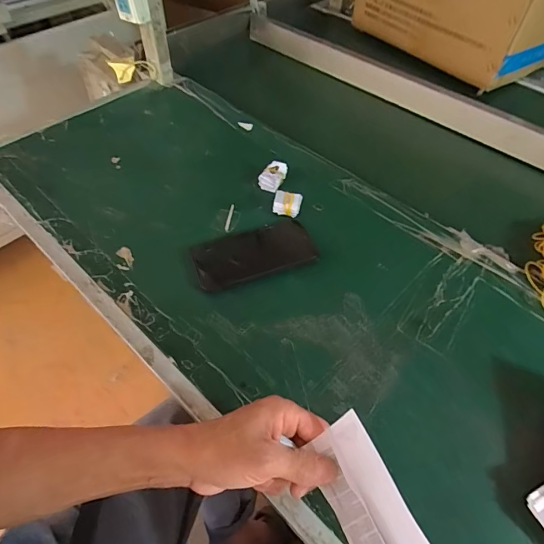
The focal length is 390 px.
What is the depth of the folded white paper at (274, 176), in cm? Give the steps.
Endpoints: (283, 162), (262, 190)
True span: about 5.4 cm
Apparent span = sqrt((283 - 262)^2 + (190 - 162)^2) = 35 px
Distance from the camera = focal length * true span / apparent span = 390 * 5.4 / 35 = 60.2 cm
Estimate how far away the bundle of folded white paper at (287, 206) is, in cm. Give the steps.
Endpoints: (273, 201), (301, 207)
True span: about 4.1 cm
Apparent span = sqrt((301 - 273)^2 + (207 - 201)^2) = 29 px
Distance from the camera = focal length * true span / apparent span = 390 * 4.1 / 29 = 55.1 cm
